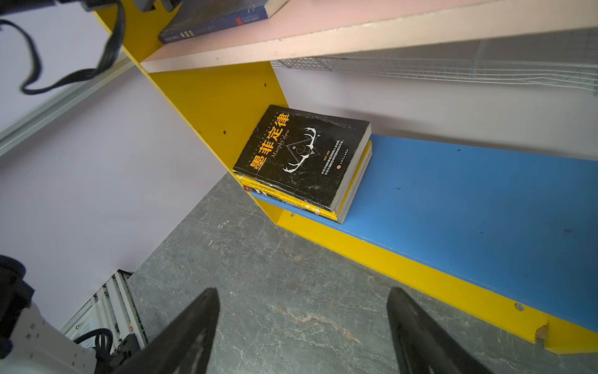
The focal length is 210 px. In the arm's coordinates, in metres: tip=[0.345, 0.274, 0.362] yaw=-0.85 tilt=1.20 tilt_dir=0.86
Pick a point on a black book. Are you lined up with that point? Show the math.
Black book: at (302, 152)
Where the gripper would land, going straight down: (368, 350)
Gap right in the picture ≈ -0.039 m
Gap up in the picture ≈ 0.237 m
Picture right, in the arm's axes = (cos(yaw), sin(yaw)) = (cos(-0.85), sin(-0.85)) = (0.660, -0.751)
Picture up, in the arm's axes = (-sin(yaw), cos(yaw)) = (0.751, 0.660)
Move = gap right * picture right + gap up * picture up = -0.039 * (0.660, -0.751) + 0.237 * (0.751, 0.660) = (0.152, 0.186) m
Goal = tip + move = (0.345, 0.274) + (0.152, 0.186) = (0.497, 0.460) m
Length of the move = sqrt(0.152^2 + 0.186^2) = 0.240 m
Lined up (within 0.02 m)? 0.240 >= 0.02, so no
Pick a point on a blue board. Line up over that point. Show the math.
Blue board: at (489, 214)
Where the gripper would land, going straight down: (368, 350)
Gap right in the picture ≈ 0.193 m
Gap up in the picture ≈ 0.122 m
Picture right, in the arm's axes = (cos(yaw), sin(yaw)) = (cos(-0.85), sin(-0.85)) = (0.660, -0.751)
Picture up, in the arm's axes = (-sin(yaw), cos(yaw)) = (0.751, 0.660)
Move = gap right * picture right + gap up * picture up = 0.193 * (0.660, -0.751) + 0.122 * (0.751, 0.660) = (0.219, -0.064) m
Goal = tip + move = (0.345, 0.274) + (0.219, -0.064) = (0.564, 0.210) m
Length of the move = sqrt(0.219^2 + (-0.064)^2) = 0.228 m
Lined up before moving (within 0.02 m)? 0.228 >= 0.02, so no
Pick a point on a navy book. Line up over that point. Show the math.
Navy book: at (202, 17)
Where the gripper would land, going straight down: (368, 350)
Gap right in the picture ≈ -0.084 m
Gap up in the picture ≈ 0.242 m
Picture right, in the arm's axes = (cos(yaw), sin(yaw)) = (cos(-0.85), sin(-0.85)) = (0.660, -0.751)
Picture up, in the arm's axes = (-sin(yaw), cos(yaw)) = (0.751, 0.660)
Move = gap right * picture right + gap up * picture up = -0.084 * (0.660, -0.751) + 0.242 * (0.751, 0.660) = (0.126, 0.223) m
Goal = tip + move = (0.345, 0.274) + (0.126, 0.223) = (0.471, 0.497) m
Length of the move = sqrt(0.126^2 + 0.223^2) = 0.256 m
Lined up before moving (within 0.02 m)? 0.256 >= 0.02, so no
